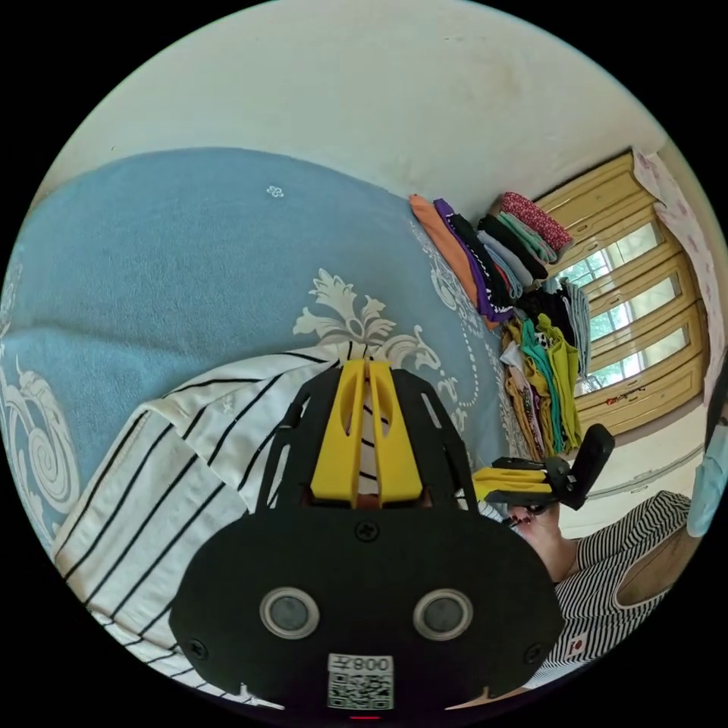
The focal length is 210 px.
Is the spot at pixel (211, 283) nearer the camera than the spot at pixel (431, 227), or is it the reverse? the spot at pixel (211, 283)
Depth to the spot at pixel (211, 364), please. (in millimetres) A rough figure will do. roughly 186 millimetres
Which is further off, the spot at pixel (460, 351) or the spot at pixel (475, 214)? the spot at pixel (475, 214)
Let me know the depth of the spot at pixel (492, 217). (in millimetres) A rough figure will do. roughly 1103 millimetres
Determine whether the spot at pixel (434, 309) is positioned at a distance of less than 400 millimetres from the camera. no
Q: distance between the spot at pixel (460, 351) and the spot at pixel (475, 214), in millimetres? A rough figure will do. roughly 1420 millimetres
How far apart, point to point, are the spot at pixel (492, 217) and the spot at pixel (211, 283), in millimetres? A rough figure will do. roughly 1697 millimetres
